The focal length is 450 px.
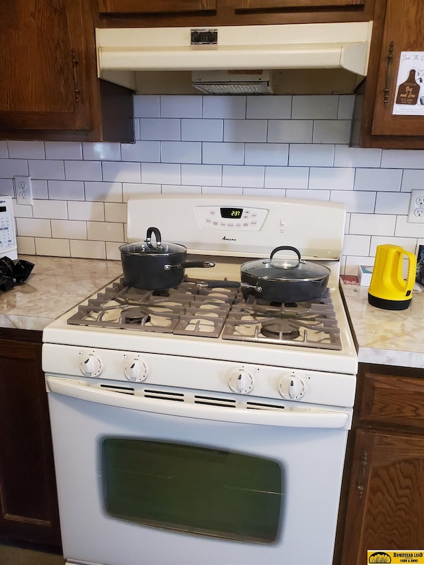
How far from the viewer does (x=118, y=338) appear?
1124 millimetres

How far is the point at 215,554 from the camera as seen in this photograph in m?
1.20

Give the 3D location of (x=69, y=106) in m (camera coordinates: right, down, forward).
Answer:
(-0.45, -0.56, 1.43)

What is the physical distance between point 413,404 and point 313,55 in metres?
0.92

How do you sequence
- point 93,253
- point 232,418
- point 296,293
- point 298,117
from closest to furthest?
point 232,418 → point 296,293 → point 298,117 → point 93,253

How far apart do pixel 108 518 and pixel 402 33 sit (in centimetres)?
155

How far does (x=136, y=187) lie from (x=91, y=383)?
0.88 metres

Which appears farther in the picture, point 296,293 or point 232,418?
point 296,293

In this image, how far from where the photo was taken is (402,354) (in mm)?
1073

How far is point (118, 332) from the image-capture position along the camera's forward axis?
3.75ft

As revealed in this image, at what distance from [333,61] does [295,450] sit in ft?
3.26

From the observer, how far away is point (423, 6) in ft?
3.85

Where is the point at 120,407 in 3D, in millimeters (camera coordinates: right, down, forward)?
(-231, 317, 1142)

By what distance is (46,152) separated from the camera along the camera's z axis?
1807mm

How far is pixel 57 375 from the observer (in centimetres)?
119

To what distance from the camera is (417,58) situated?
121cm

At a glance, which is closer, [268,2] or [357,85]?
[268,2]

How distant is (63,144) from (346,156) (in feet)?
3.57

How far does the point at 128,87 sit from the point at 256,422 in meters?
1.24

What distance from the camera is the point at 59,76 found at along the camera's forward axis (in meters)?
1.40

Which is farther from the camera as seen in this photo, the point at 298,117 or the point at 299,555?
the point at 298,117

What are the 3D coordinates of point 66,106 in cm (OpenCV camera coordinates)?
(-46, -56, 143)

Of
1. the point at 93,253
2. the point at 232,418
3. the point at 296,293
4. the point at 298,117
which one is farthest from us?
the point at 93,253
